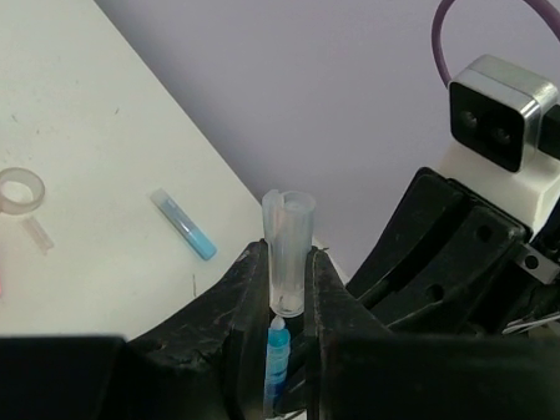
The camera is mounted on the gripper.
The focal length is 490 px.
Less than 420 mm between the lens and the spot at (368, 30)? Reply YES or NO.

NO

distance camera the spot at (181, 183)
Answer in millimeters.

734

How much distance separates the camera from the spot at (316, 251)? Answer in millimeters.

140

